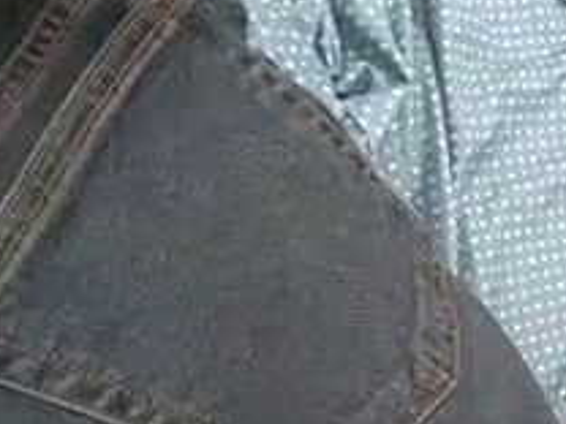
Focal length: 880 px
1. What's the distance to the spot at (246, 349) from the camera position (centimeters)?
30.2 cm
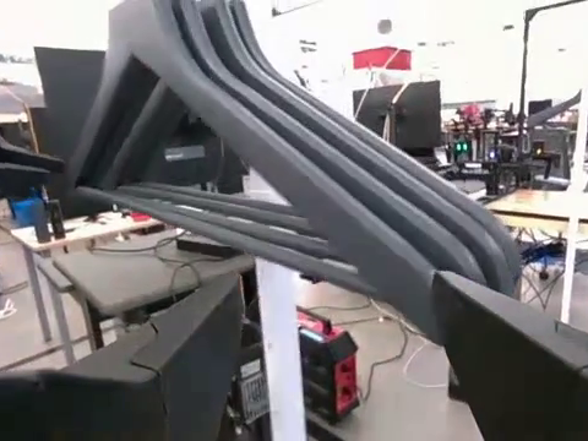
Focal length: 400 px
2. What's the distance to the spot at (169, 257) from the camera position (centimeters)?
97.1 cm
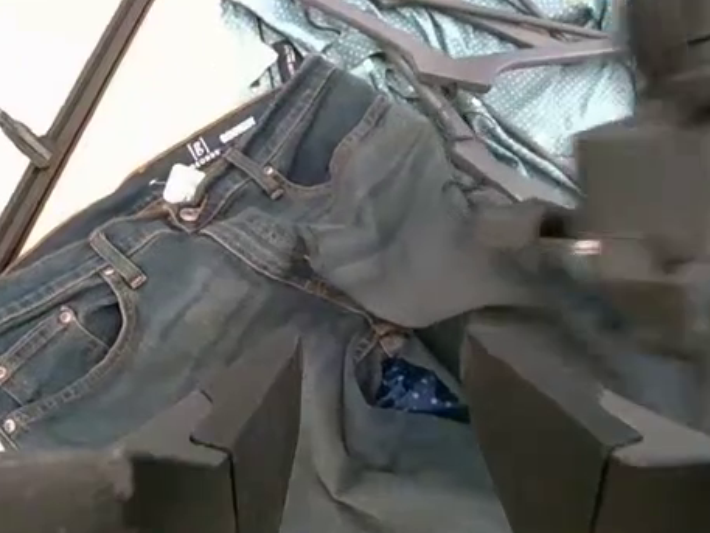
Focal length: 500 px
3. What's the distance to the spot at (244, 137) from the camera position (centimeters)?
47.1 cm
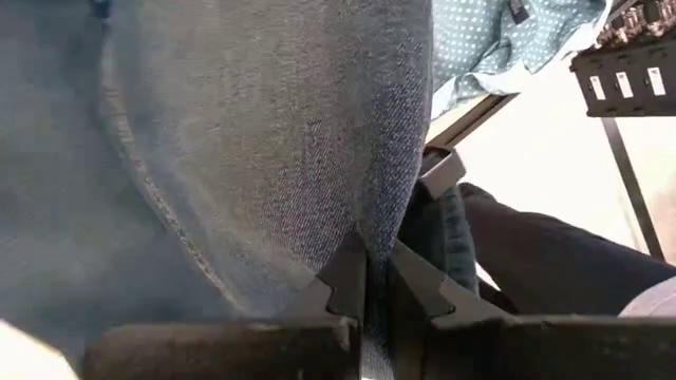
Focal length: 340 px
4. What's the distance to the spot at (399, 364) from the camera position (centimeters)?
7.7 cm
